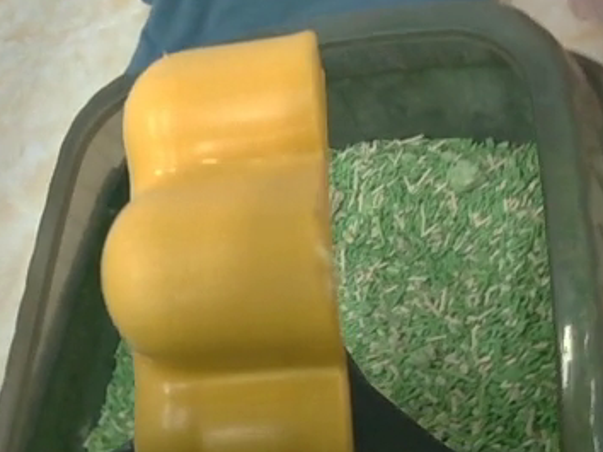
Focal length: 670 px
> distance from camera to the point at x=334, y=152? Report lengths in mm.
Roughly 343 mm from the viewpoint.
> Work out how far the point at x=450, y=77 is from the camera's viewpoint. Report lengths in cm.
Depth: 28.5 cm.
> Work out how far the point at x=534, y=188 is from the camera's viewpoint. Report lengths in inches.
Somewhere near 11.0 in.
